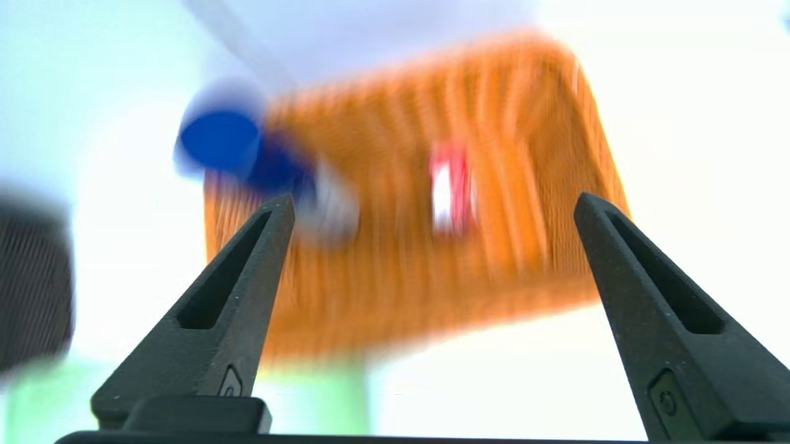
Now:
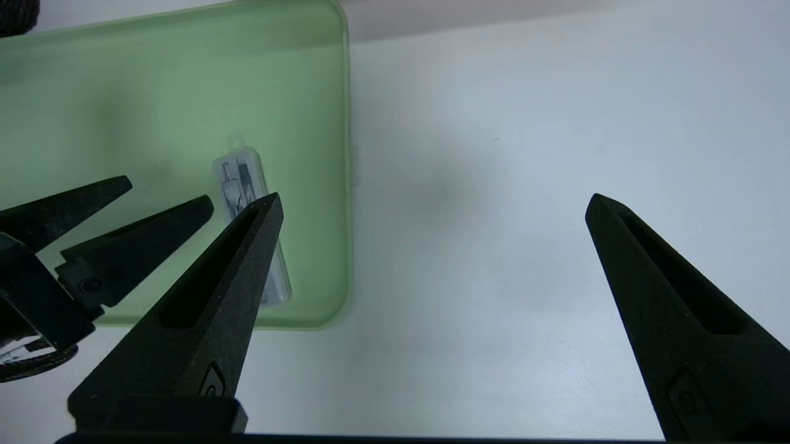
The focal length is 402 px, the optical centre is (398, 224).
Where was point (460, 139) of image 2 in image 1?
out of view
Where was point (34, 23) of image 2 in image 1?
[68, 346]
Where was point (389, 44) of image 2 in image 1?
[399, 362]
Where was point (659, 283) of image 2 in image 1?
on the gripper
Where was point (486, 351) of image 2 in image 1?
out of view
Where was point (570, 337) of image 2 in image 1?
out of view
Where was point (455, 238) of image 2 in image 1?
out of view
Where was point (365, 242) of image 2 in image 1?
out of view
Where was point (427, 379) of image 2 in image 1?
out of view
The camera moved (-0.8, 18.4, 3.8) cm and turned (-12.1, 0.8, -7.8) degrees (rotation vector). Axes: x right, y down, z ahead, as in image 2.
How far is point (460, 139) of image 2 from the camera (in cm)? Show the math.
Same point in image 1: out of view, so can't triangulate
Depth by eye ≈ 30.1 cm
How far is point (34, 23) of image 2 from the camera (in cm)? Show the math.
Same point in image 1: (68, 346)
Lens distortion: small
Without the rotation = (68, 346) rotated by (12.1, -0.8, 7.8) degrees = (61, 214)
Disparity in y = 214 − 23 = 191 px
Pixels from centre = 214 − 224 = -10 px
Depth = (focal length × move down − pixels from centre × move ahead) / disparity = (402 × 18.4 − (-10) × 3.8) / 191 = (7396.8 − (-38)) / 191 = 7434.8 / 191 = 38.9 cm
